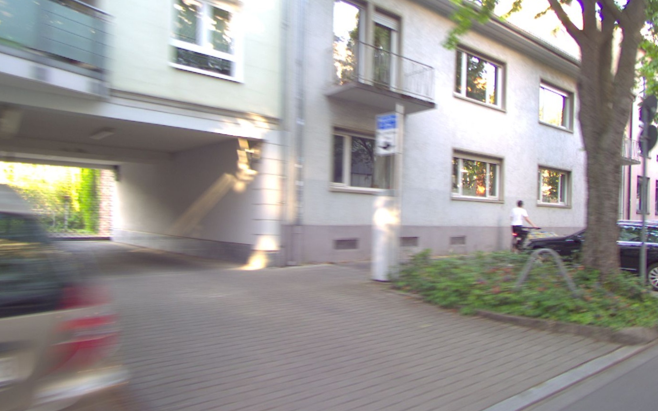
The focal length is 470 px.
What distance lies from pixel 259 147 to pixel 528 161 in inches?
453

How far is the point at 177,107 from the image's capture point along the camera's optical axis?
8.82m

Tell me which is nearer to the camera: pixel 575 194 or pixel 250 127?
pixel 250 127

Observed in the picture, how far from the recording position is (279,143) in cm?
1032

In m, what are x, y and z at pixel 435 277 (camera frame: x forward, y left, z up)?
(7.47, -1.67, -1.10)

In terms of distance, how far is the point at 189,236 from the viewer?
13.1 metres

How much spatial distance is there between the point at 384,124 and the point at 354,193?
120 inches

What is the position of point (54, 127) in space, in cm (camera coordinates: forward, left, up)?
(1030, 606, 165)

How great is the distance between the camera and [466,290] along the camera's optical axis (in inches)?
276

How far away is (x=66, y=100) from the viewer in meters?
7.60

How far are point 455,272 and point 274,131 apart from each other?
496 centimetres

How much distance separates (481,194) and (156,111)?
36.4ft

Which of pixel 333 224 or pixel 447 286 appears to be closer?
pixel 447 286

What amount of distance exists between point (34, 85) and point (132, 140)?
4.92 m

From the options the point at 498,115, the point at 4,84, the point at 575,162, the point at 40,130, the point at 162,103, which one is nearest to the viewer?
the point at 4,84

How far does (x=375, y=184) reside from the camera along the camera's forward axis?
41.7ft

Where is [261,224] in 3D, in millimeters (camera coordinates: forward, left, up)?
(10277, 1480, -402)

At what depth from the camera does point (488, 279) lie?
710 centimetres

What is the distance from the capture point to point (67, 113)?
26.2 ft

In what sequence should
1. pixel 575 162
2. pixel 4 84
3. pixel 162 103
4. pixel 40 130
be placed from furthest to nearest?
pixel 575 162 > pixel 40 130 > pixel 162 103 > pixel 4 84

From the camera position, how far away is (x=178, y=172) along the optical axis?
13.7 m

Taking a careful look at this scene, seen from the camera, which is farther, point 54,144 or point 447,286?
point 54,144

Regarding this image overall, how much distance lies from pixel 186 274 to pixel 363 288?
3.24 metres
